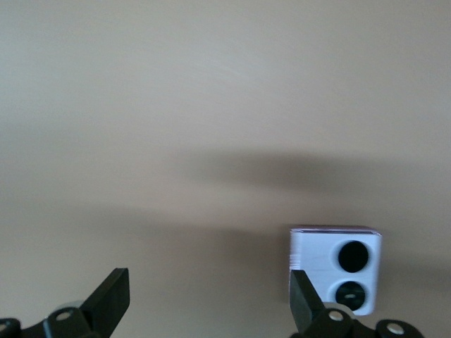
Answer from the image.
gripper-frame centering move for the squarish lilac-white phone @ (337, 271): 11.1 cm right; 3.6 cm down
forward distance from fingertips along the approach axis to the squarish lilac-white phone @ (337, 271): 8.2 cm
